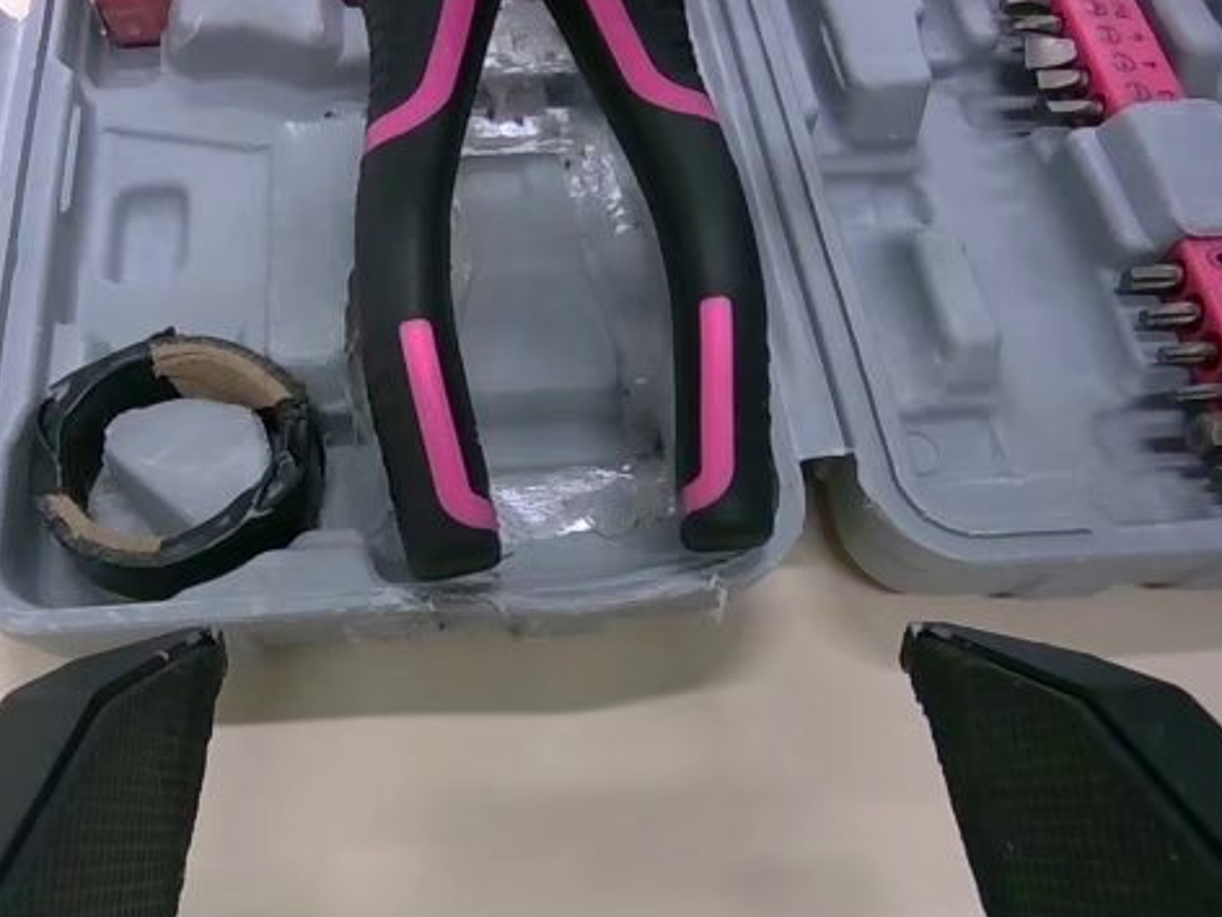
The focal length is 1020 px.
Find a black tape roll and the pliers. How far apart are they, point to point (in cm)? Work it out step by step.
Black tape roll: at (166, 369), depth ~ 16.2 cm
Pliers: at (614, 1), depth ~ 13.2 cm
Offset across the image ~ 8.0 cm
Depth offset = 16.2 - 13.2 = 3.0 cm
Straight-line distance = sqrt(offset across the image**2 + depth offset**2) = sqrt(8.0**2 + 3.0**2) = 8.5 cm
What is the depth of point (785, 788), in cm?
14.7
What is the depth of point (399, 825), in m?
0.147
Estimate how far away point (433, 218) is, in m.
0.128
